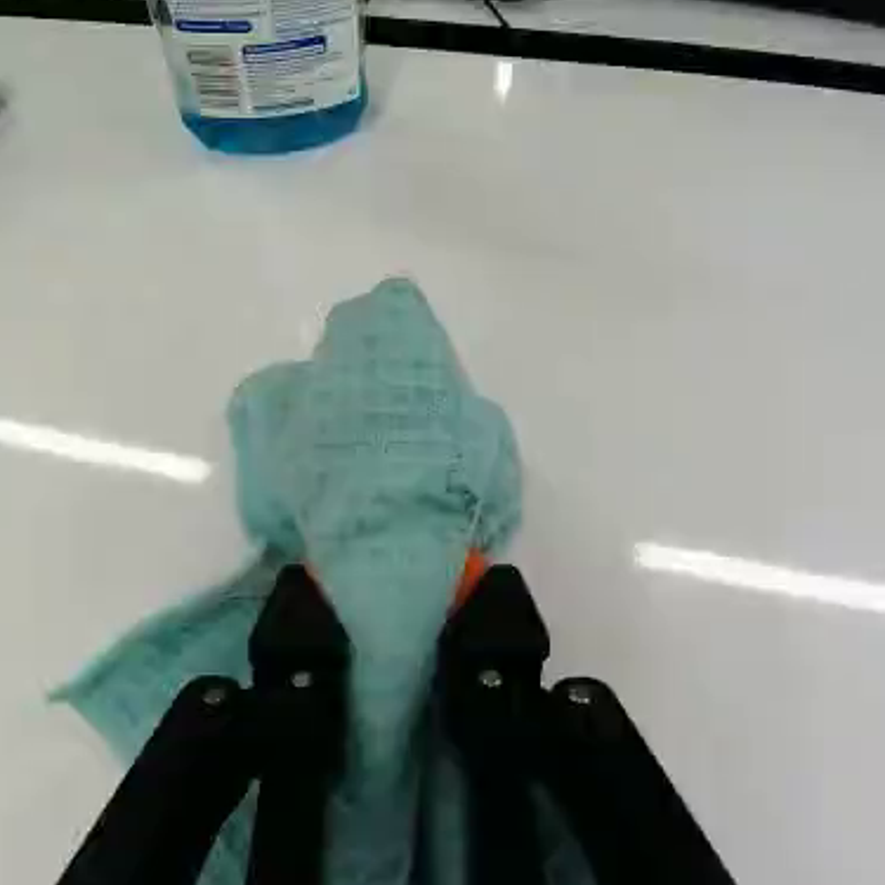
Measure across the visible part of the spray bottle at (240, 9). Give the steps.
Actual size ≈ 10.4 cm
Opposite edges: (152, 13), (362, 4)
Size in the image = √((362 − 152)² + (13 − 4)²) = 210 px
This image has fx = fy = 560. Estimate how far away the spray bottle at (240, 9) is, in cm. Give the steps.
Distance from the camera = focal length × actual size / size in the image = 560 × 10.4 / 210 = 27.7 cm
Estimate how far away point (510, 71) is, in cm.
37.5
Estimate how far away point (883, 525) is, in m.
0.216
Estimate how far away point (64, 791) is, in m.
0.172
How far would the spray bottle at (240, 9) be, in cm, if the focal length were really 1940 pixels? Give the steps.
Distance from the camera = focal length × actual size / size in the image = 1940 × 10.4 / 210 = 96.1 cm
